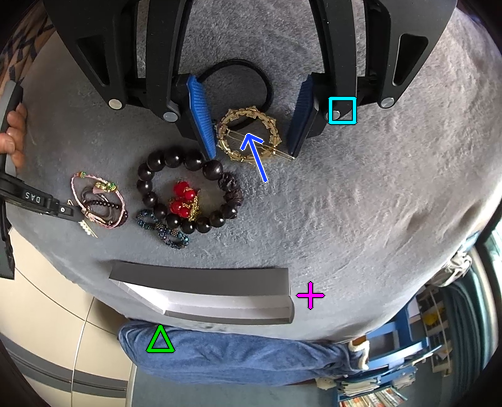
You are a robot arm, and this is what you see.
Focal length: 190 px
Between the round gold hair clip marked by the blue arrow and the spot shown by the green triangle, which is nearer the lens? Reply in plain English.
The round gold hair clip marked by the blue arrow, it seems.
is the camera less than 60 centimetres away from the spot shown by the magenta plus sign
yes
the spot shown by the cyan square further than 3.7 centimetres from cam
yes
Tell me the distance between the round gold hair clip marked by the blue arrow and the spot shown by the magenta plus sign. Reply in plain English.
That's roughly 28.7 centimetres.
